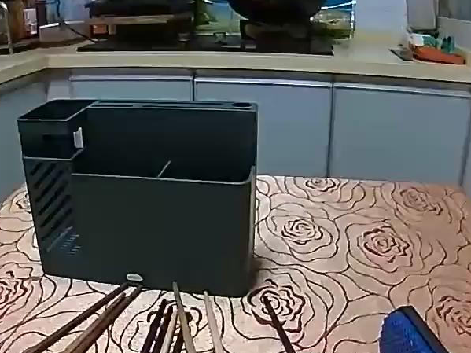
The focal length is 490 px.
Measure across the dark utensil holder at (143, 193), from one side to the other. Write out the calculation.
Actual size ≈ 17.0 cm
Edge pixels: (134, 282), (138, 101)
Size in pixels = √((138 - 134)² + (282 - 101)²) = 181 px
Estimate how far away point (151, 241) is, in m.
0.435
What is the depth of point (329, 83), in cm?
118.5
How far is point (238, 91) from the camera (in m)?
1.253
